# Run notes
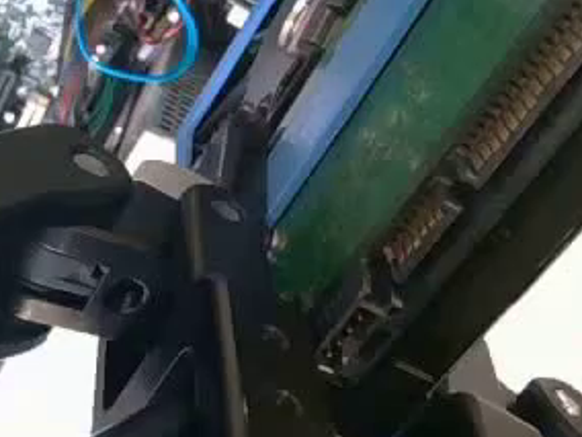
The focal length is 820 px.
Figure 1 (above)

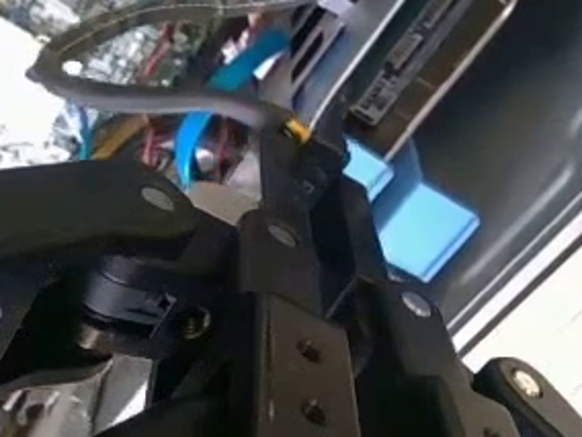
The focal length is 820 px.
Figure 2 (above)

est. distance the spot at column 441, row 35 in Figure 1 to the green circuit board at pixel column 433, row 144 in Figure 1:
0.019 metres
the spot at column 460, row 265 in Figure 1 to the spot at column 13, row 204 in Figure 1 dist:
0.056 metres
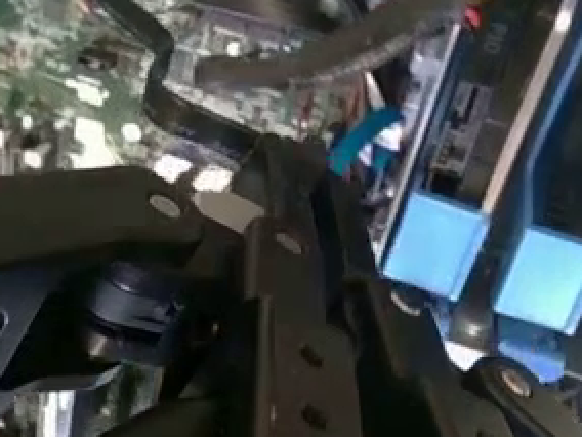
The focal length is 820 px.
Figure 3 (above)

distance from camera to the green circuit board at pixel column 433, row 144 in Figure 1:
0.108 metres
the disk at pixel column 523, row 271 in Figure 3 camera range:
0.210 metres
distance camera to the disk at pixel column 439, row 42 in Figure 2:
0.206 metres
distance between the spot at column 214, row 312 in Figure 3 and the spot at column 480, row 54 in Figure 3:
0.108 metres
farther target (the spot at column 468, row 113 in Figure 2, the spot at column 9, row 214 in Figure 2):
the spot at column 468, row 113 in Figure 2
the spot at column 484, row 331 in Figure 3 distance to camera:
0.226 metres
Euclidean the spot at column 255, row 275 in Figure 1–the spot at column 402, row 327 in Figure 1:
0.023 metres
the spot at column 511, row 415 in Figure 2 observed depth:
0.113 metres
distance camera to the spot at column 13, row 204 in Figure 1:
0.093 metres
